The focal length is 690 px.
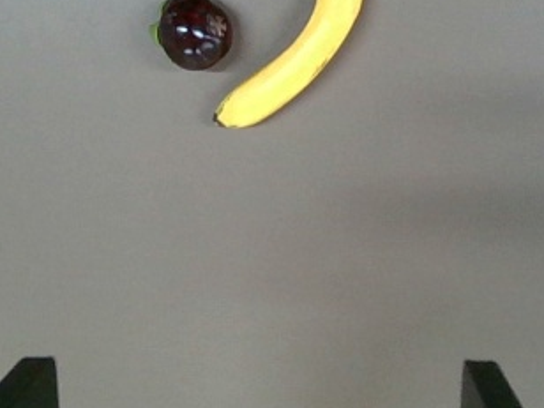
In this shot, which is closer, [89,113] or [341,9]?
[341,9]

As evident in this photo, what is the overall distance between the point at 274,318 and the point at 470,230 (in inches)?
7.76

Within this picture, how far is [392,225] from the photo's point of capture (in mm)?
615

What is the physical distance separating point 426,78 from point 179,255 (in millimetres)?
273

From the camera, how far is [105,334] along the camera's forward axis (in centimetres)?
66.7

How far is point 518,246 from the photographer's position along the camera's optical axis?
2.007 feet

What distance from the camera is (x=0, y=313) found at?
26.29 inches

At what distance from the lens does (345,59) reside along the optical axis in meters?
0.576

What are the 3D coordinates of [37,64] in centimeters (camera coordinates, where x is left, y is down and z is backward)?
(20.4, -12.2, -59.5)

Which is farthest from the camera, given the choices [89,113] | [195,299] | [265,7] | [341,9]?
[195,299]

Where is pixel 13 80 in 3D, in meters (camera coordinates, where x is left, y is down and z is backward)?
(0.226, -0.109, -0.601)

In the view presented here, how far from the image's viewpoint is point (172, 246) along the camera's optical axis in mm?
636

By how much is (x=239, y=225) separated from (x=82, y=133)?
162 mm

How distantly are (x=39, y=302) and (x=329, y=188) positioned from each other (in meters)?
0.293

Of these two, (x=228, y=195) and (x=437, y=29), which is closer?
(x=437, y=29)

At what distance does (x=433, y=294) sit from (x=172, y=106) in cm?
29.0

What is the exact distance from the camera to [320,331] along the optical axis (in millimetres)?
650

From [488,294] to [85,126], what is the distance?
393 mm

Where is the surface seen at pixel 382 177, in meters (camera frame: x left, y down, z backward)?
(-0.098, -0.024, -0.603)

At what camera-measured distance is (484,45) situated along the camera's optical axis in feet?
1.846

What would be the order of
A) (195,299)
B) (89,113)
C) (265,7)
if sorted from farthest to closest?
1. (195,299)
2. (89,113)
3. (265,7)

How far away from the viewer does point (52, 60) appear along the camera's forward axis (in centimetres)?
59.4

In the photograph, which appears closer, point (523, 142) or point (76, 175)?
point (523, 142)
